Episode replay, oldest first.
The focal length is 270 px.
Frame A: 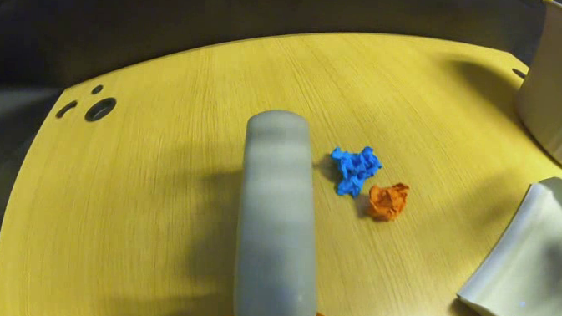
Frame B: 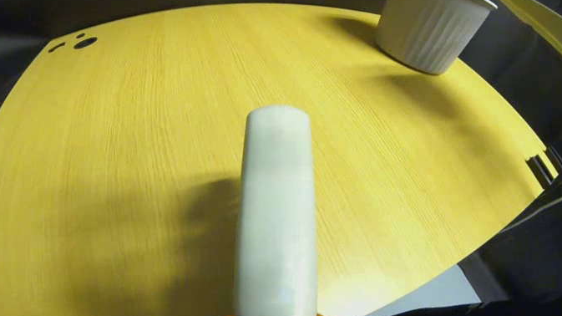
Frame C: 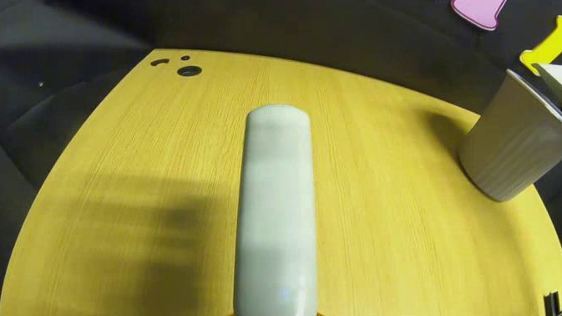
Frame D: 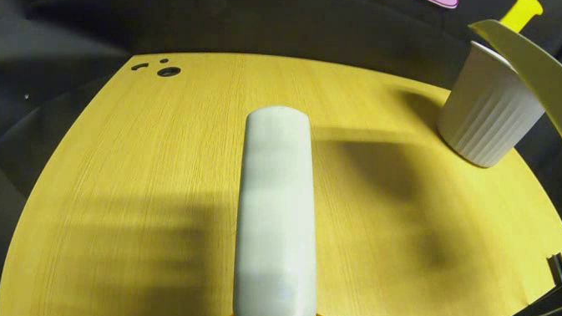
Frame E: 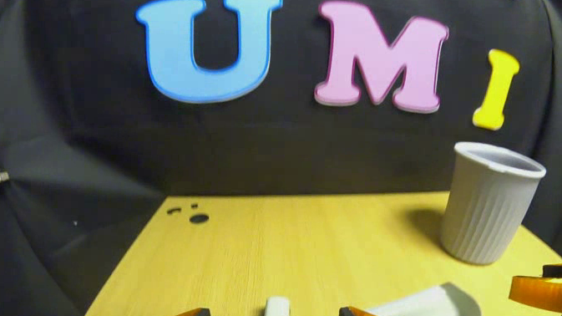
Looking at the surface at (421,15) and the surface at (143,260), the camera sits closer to the surface at (143,260).
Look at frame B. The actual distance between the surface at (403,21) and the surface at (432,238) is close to 41.9 cm.
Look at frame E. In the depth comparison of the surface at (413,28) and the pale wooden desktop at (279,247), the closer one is the pale wooden desktop at (279,247).
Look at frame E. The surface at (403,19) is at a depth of 45.6 cm.
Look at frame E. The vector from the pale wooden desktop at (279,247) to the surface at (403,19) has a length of 57.0 cm.
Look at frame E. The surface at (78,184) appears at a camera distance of 53.3 cm.
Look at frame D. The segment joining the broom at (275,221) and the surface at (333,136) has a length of 34.8 cm.
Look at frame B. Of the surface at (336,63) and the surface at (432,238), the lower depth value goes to the surface at (432,238).
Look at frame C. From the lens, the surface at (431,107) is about 65.0 cm away.
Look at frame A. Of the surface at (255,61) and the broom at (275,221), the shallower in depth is the broom at (275,221).
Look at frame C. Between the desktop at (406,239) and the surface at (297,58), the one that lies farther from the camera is the surface at (297,58).
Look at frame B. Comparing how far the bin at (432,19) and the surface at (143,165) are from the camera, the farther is the bin at (432,19).
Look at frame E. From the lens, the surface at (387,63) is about 49.8 cm away.
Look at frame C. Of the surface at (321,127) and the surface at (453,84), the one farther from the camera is the surface at (453,84).
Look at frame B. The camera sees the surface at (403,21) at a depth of 39.4 cm.
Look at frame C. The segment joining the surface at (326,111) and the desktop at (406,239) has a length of 30.5 cm.
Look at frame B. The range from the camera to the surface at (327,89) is 35.8 cm.
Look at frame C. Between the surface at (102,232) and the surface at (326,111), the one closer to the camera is the surface at (102,232).
